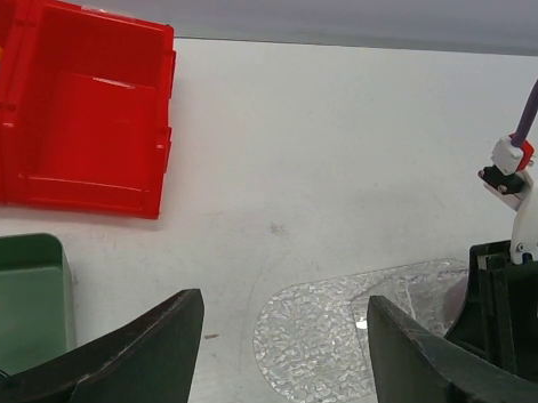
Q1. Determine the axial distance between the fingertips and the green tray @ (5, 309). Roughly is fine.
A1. Still 10 cm.

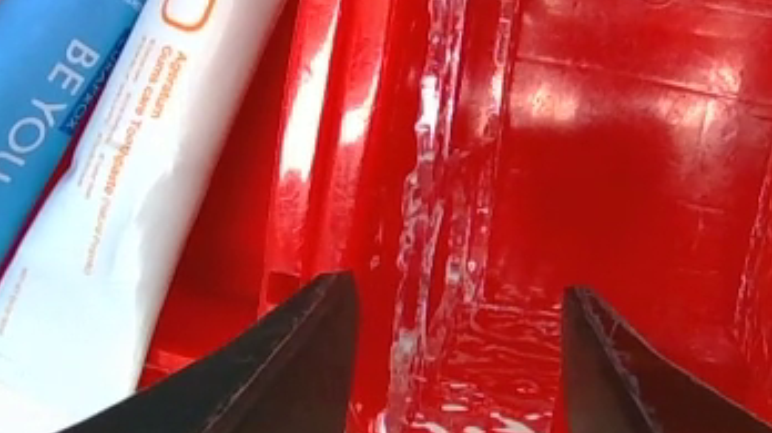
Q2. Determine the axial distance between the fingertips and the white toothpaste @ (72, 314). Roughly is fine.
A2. Still 4 cm.

